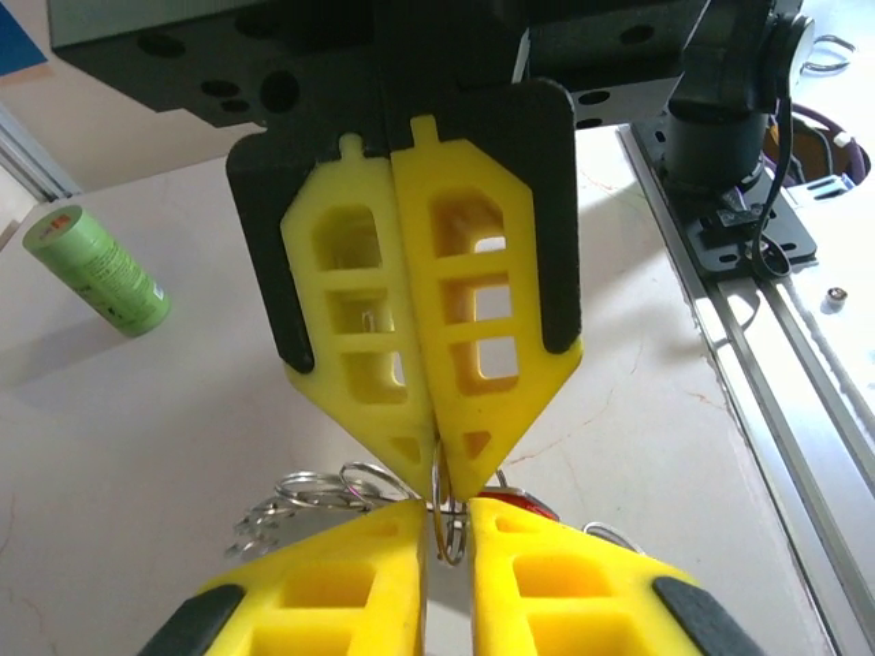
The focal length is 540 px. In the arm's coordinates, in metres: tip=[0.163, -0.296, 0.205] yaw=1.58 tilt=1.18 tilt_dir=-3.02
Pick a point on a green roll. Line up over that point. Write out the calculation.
Green roll: pixel (69, 239)
Spot straight below the gripper: below the image
Error right in the image ≈ -0.306 m
Error up in the image ≈ 0.269 m
Image right, in the arm's axes = (cos(yaw), sin(yaw)) = (cos(1.58), sin(1.58)) = (-0.009, 1.000)
Image up, in the arm's axes = (-sin(yaw), cos(yaw)) = (-1.000, -0.009)
Move = error right · image right + error up · image up = -0.306 · (-0.009, 1.000) + 0.269 · (-1.000, -0.009) = (-0.266, -0.308) m
Target = tip + move = (0.163, -0.296) + (-0.266, -0.308) = (-0.103, -0.604) m
Distance to move = √((-0.266)² + (-0.308)²) = 0.407 m
Lined up already (within 0.02 m)? 0.407 ≥ 0.02, so no
